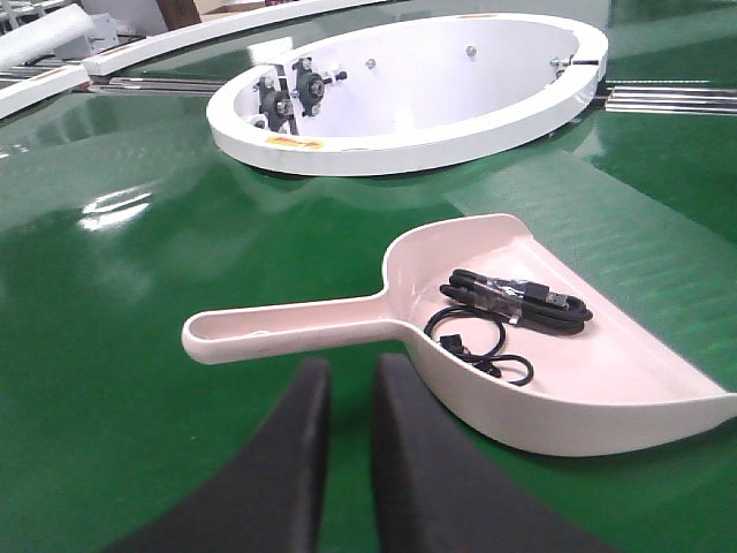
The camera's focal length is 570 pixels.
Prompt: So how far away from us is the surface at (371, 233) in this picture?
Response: The camera is 54.7 cm from the surface at (371, 233).

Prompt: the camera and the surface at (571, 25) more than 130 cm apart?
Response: no

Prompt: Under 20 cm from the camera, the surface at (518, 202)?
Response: no

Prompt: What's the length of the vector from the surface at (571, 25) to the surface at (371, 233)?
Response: ~60.1 cm

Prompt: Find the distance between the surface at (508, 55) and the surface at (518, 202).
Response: Best guess: 59.1 cm.

